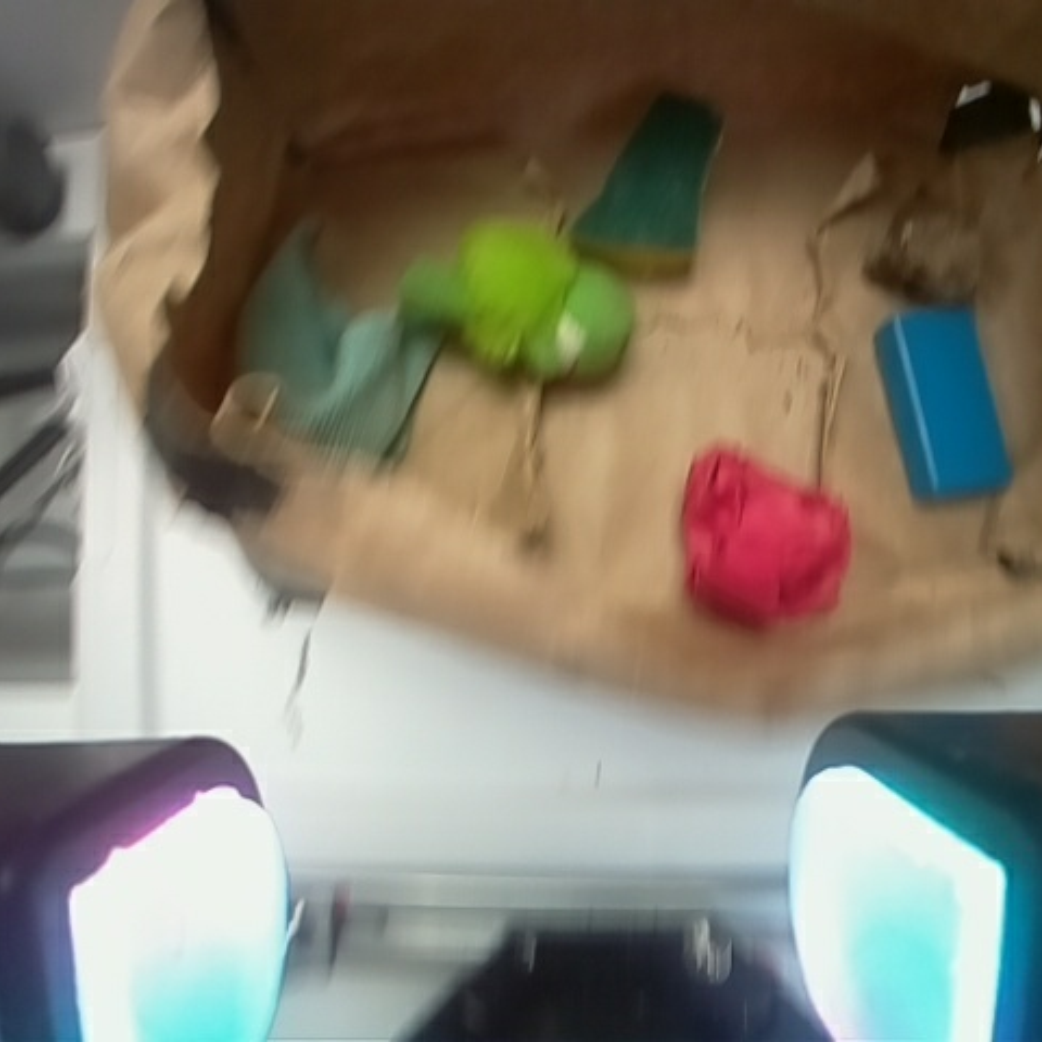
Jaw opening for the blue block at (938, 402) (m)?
approx. 0.034 m
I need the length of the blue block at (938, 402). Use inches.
approx. 2.5 in
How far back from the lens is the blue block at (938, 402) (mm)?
approx. 228 mm
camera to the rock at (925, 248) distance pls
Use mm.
approx. 218 mm
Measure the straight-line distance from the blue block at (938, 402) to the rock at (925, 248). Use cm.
approx. 4.9 cm
